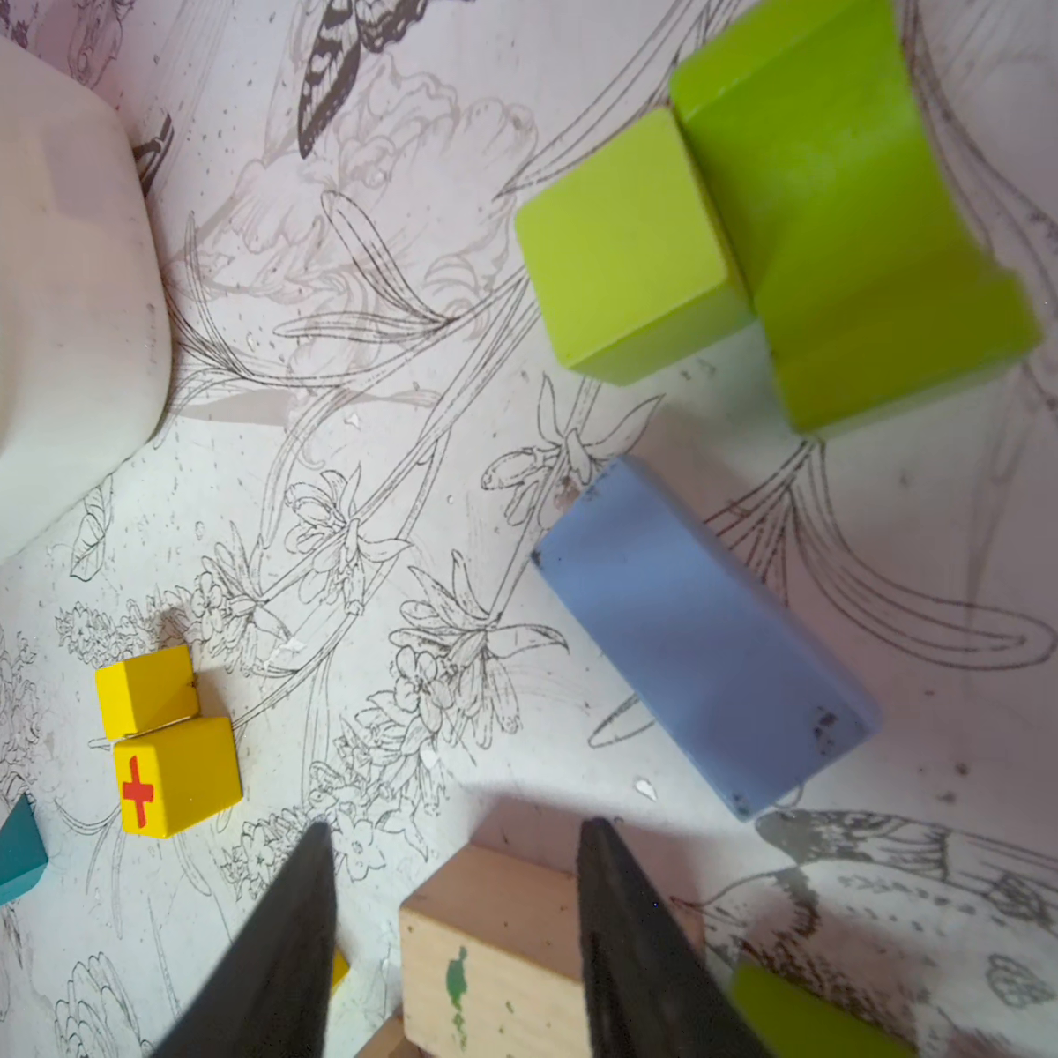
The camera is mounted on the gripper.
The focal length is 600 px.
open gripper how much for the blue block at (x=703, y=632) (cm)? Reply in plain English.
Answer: Somewhere near 3.0 cm.
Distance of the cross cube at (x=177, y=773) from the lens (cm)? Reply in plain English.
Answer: It's roughly 19.9 cm from the lens.
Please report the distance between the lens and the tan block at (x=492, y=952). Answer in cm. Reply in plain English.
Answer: The tan block at (x=492, y=952) sits about 12.1 cm away.
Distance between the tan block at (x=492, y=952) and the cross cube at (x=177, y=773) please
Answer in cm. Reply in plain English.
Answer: Roughly 12.7 cm in a straight line.
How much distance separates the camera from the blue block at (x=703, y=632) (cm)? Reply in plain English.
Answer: The camera is 10.8 cm from the blue block at (x=703, y=632).
